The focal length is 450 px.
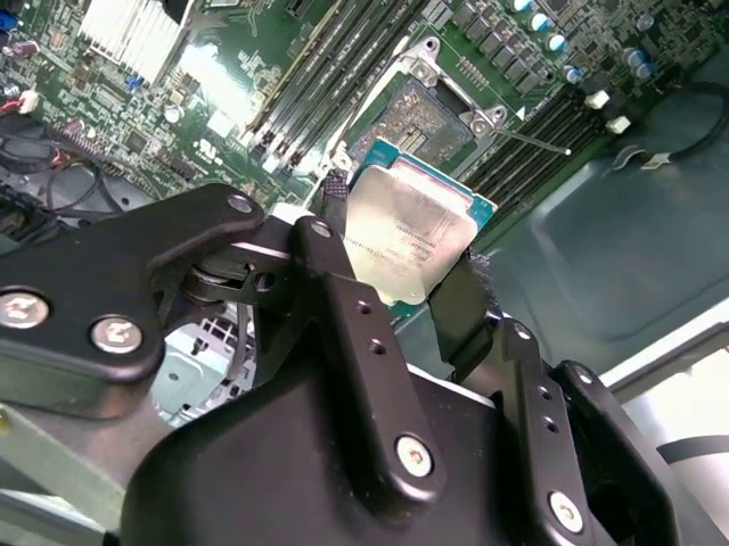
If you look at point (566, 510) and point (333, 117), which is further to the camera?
point (333, 117)

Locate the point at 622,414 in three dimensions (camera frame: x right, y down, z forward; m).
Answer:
(0.061, 0.034, 0.104)

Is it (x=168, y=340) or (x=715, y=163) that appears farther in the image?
(x=168, y=340)

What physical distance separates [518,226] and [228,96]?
20.0cm

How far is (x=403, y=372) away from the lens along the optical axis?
77 mm

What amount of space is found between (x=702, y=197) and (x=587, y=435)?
0.154 metres

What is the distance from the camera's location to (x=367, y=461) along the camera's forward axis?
0.060m

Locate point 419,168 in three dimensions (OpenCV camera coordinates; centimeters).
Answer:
(1.8, -3.2, 14.1)

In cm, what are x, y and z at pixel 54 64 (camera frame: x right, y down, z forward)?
(-18.1, -12.1, 26.2)

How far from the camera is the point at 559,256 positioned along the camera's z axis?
0.252 metres

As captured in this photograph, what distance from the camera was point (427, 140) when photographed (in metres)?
0.273

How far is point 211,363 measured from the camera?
0.274m

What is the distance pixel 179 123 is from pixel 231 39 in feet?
0.202

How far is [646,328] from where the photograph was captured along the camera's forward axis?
173mm

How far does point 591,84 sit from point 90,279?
254mm

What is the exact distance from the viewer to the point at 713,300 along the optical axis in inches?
6.16

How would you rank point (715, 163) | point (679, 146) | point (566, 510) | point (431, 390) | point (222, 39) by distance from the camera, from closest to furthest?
point (566, 510)
point (431, 390)
point (715, 163)
point (679, 146)
point (222, 39)

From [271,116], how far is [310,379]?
0.753ft

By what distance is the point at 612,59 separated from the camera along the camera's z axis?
24.6 centimetres

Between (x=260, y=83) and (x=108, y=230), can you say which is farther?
(x=260, y=83)

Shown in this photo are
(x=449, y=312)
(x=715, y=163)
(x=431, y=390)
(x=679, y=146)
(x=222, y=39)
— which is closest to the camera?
(x=431, y=390)

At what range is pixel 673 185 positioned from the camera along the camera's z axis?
0.707ft
